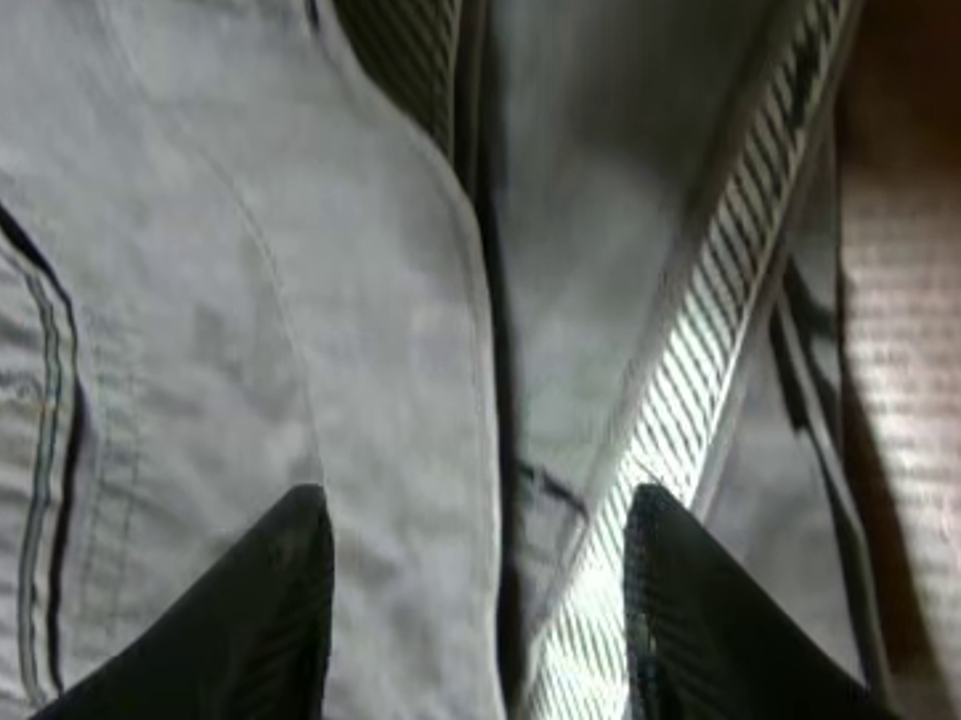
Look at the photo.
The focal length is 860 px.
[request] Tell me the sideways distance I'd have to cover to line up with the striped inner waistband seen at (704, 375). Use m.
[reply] Something like 0.032 metres to the right.
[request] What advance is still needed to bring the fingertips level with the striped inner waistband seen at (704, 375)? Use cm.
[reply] Looks like 3.1 centimetres.
